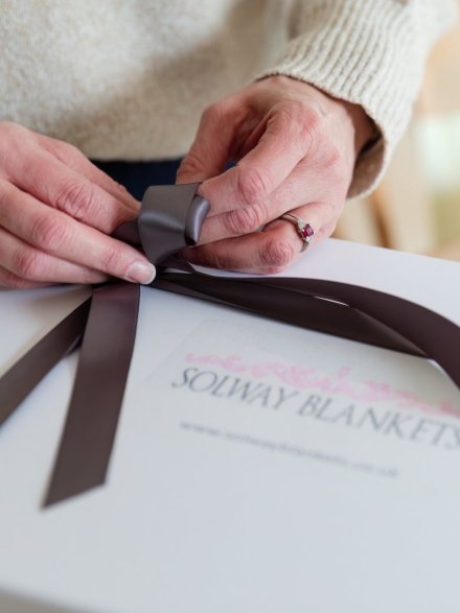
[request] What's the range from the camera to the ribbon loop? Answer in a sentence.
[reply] Looking through the camera, the ribbon loop is about 559 mm away.
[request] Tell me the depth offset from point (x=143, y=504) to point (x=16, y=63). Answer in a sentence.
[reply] The offset in depth of point (x=16, y=63) relative to point (x=143, y=504) is 197 mm.
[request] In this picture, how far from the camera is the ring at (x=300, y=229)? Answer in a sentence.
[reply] The depth of the ring at (x=300, y=229) is 602 mm.
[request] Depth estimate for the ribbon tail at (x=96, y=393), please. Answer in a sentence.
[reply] The distance between the lens and the ribbon tail at (x=96, y=393) is 529 mm.
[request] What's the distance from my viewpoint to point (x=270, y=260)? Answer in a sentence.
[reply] The camera is separated from point (x=270, y=260) by 592 mm.
